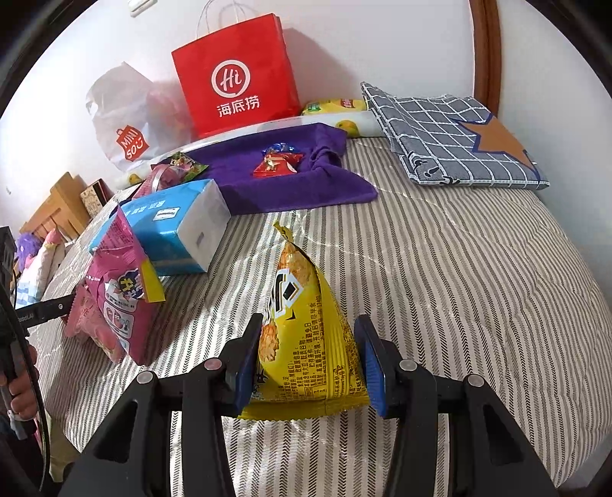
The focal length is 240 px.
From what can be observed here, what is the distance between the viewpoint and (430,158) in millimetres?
238

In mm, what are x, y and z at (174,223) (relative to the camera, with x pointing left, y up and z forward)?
(109, 30, 164)

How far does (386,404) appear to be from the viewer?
0.063 metres

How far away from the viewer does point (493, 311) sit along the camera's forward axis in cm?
13.2

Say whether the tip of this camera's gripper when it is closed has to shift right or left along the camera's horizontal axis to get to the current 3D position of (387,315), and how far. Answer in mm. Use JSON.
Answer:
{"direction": "right", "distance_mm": 50}

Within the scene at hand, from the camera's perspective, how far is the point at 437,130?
0.296 m

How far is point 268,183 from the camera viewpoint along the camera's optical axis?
0.225m

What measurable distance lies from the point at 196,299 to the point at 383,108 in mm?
357

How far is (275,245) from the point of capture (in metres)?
0.212

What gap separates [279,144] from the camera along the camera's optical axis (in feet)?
1.130

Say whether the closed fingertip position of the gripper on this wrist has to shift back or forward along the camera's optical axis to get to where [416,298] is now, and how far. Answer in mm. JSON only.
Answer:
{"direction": "forward", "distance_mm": 23}

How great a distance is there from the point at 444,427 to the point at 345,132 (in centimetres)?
39.7

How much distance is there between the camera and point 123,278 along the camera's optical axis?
0.134 m

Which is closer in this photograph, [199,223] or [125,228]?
[125,228]

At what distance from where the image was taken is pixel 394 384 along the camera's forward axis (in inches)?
2.71

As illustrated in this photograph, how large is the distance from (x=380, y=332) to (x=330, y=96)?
529 mm

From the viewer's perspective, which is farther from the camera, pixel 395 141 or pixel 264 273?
pixel 395 141

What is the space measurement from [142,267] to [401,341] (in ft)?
0.600

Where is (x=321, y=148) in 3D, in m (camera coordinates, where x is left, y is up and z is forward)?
(-0.012, 0.131, 0.255)

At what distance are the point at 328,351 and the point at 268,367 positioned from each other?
0.025 meters

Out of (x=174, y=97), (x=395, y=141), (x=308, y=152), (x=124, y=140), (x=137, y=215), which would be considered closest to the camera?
(x=137, y=215)

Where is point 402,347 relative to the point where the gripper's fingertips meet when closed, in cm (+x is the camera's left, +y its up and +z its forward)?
(-5.5, -1.7, 0.1)

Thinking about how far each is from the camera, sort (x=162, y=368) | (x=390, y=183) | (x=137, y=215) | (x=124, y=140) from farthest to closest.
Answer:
(x=124, y=140) → (x=390, y=183) → (x=137, y=215) → (x=162, y=368)

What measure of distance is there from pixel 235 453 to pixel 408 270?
177 mm

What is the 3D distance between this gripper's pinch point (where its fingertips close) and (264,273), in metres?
0.077

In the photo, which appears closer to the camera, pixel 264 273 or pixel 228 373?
pixel 228 373

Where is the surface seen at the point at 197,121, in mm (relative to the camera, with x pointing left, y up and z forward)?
(249, 305, 408)
